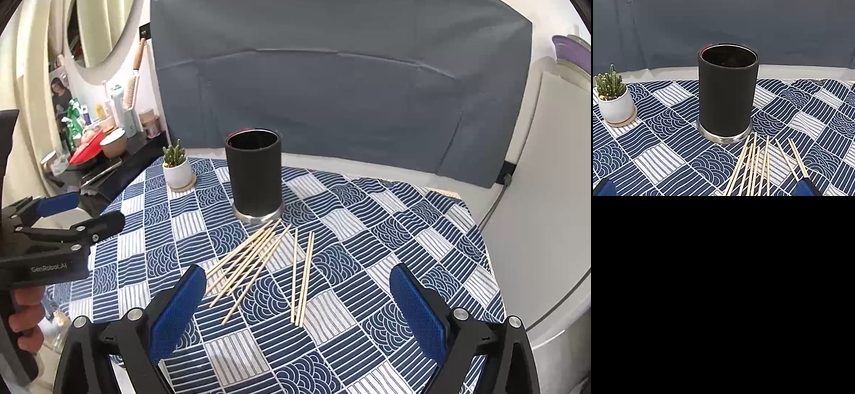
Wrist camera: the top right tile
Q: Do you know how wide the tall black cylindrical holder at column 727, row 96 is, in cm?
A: Roughly 10.2 cm
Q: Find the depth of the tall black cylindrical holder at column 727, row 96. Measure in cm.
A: Roughly 37.3 cm
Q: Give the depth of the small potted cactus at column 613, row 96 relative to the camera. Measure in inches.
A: Roughly 17.4 in
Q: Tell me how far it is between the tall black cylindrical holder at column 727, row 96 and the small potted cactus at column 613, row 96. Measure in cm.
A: Roughly 24.2 cm
